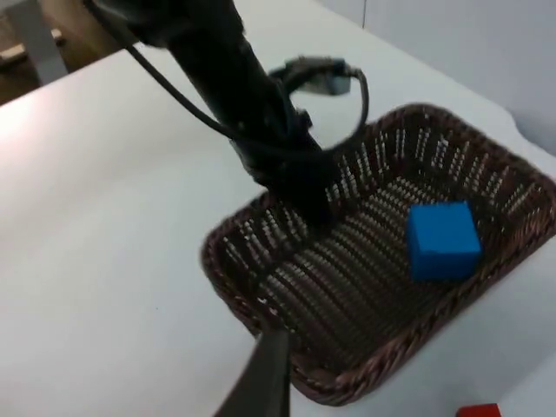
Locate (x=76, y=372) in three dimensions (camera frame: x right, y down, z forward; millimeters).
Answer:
(-187, 138, 497)

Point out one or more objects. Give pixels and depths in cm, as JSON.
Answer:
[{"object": "blue block", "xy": [442, 241], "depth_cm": 48.7}, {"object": "basket", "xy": [251, 300], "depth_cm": 48.3}]

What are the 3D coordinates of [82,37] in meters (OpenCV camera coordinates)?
(-0.758, -0.727, 2.089)

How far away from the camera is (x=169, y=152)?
675mm

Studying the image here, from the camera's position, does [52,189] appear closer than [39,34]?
Yes

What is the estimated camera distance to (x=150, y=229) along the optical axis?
0.60m

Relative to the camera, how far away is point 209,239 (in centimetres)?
48.5

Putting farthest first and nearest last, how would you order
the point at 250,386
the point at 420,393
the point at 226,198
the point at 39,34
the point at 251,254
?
1. the point at 39,34
2. the point at 226,198
3. the point at 251,254
4. the point at 420,393
5. the point at 250,386

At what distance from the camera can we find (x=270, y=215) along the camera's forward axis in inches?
20.18

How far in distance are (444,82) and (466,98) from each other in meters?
0.04

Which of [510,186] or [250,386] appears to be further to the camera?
[510,186]

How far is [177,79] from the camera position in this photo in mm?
766

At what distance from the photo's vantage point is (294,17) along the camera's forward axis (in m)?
0.85

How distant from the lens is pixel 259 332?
0.44m

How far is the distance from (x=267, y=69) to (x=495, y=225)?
39.5 centimetres

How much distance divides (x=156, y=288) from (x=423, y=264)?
26.8 centimetres

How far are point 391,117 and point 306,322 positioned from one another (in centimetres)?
23.8

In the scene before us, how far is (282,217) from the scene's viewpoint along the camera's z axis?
522 mm
